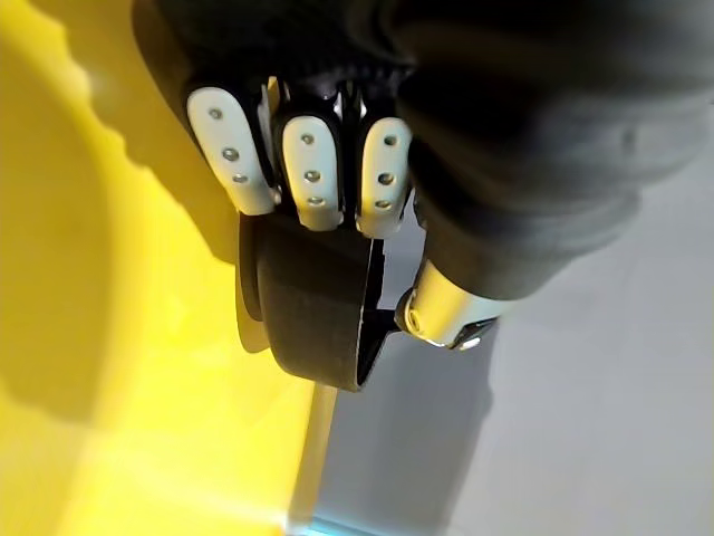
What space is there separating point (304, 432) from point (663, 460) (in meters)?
0.789

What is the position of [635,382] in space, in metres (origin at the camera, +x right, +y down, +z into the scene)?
(0.541, 0.212, 0.681)

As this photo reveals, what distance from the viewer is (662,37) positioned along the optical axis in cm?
4.0

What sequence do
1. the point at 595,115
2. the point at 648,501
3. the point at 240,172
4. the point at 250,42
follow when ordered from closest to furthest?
1. the point at 595,115
2. the point at 250,42
3. the point at 240,172
4. the point at 648,501

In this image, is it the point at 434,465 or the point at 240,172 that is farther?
the point at 434,465

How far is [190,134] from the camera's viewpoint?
0.299 ft

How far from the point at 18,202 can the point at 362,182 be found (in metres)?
0.072

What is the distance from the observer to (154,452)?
0.113 m

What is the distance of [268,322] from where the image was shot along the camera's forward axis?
128 millimetres

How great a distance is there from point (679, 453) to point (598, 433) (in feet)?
0.503

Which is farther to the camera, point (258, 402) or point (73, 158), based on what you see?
point (258, 402)

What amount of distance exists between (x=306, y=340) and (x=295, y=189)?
0.196 feet

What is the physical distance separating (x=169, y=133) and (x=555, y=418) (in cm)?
81.5

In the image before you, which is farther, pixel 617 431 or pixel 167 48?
pixel 617 431

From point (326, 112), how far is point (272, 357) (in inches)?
5.08

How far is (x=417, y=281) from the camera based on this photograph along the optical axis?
0.324 ft

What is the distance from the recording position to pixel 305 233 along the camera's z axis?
11.2 centimetres

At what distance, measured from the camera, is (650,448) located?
2.182 ft

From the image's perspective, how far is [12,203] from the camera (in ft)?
0.205

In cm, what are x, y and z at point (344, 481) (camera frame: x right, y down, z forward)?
(-5.1, 43.9, 72.4)

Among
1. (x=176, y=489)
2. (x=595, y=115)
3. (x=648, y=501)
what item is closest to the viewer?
(x=595, y=115)

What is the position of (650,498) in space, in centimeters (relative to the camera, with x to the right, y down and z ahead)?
(55.7, 43.5, 65.4)

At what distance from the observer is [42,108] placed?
6.5 centimetres
